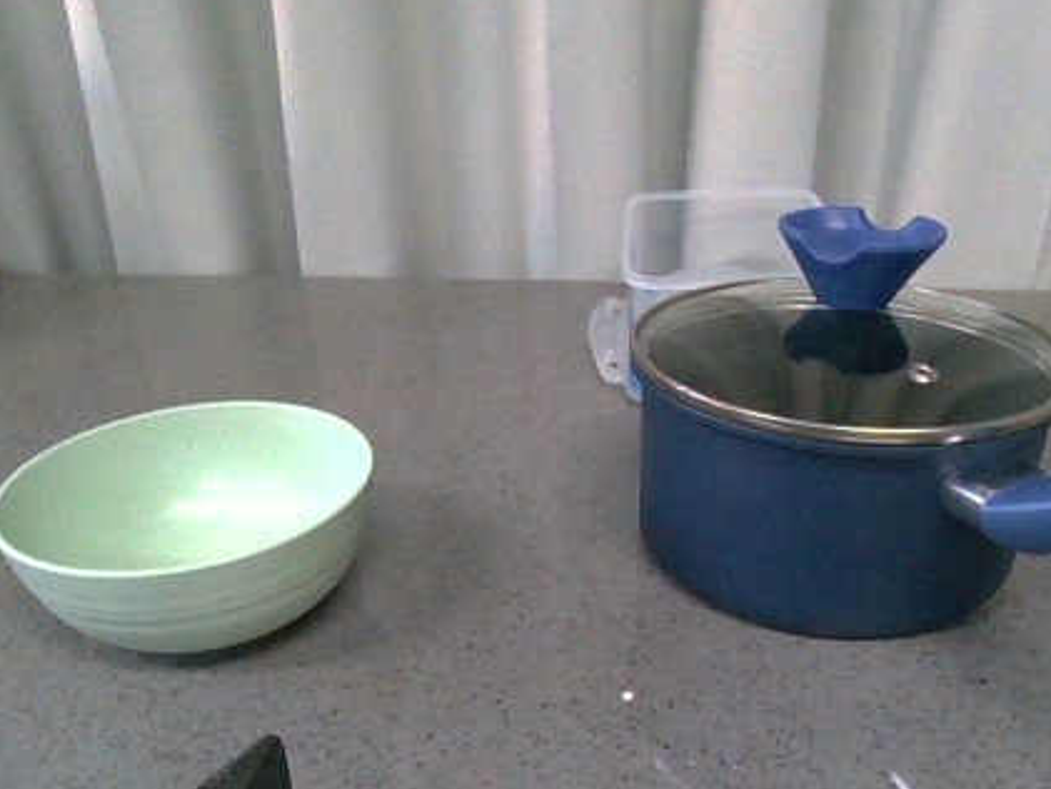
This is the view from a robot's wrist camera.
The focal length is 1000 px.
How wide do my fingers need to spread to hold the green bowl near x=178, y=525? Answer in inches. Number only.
4.6

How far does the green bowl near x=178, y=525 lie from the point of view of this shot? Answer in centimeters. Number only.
42.5

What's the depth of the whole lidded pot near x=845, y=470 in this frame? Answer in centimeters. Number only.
33.7

